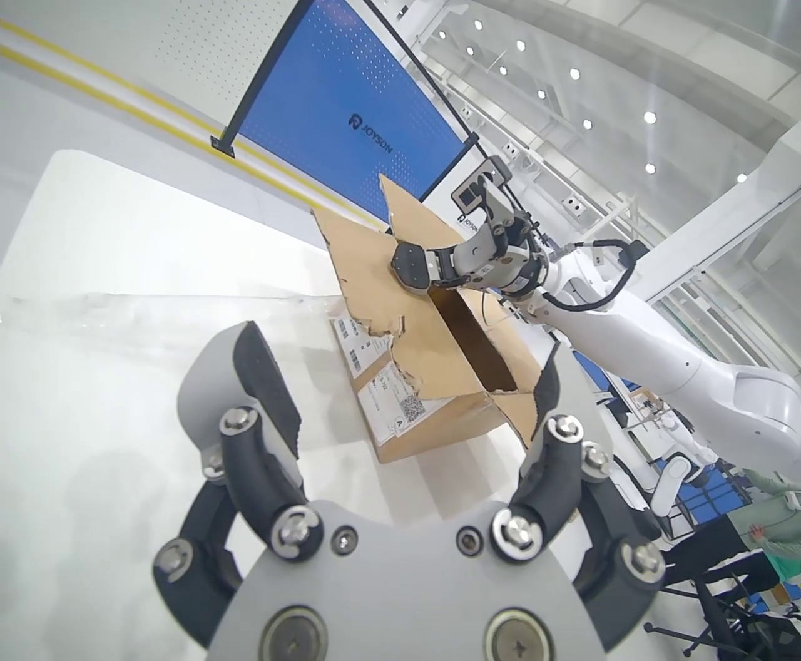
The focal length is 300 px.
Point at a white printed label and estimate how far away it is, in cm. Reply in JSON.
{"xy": [393, 409], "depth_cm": 34.9}
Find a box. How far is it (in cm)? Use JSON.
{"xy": [438, 377], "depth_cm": 28.0}
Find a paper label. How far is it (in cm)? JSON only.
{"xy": [363, 350], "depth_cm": 39.6}
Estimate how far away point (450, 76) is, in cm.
849.6
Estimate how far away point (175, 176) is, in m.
1.33
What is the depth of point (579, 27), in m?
6.60
